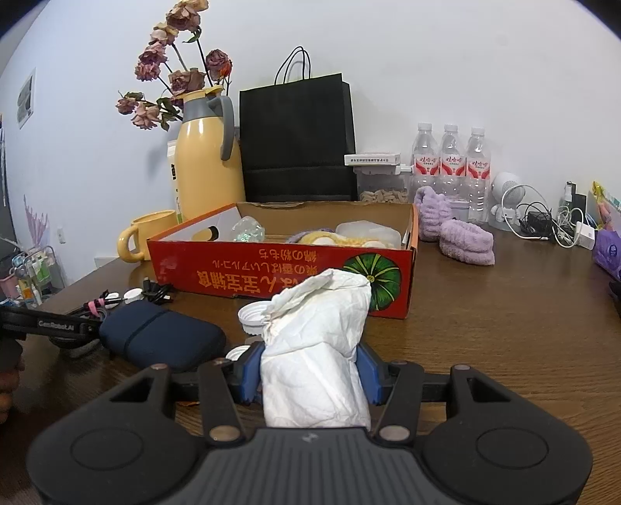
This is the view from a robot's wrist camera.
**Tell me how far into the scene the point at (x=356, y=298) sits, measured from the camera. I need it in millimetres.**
That's 133 mm.

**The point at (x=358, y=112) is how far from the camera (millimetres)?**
I'd say 593 mm.

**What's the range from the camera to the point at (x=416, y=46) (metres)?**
The point at (x=416, y=46) sits about 0.474 m away.

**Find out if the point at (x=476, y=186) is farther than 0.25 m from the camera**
yes

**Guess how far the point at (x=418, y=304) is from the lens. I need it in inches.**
Depth: 11.3 in.

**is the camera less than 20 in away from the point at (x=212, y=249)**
yes

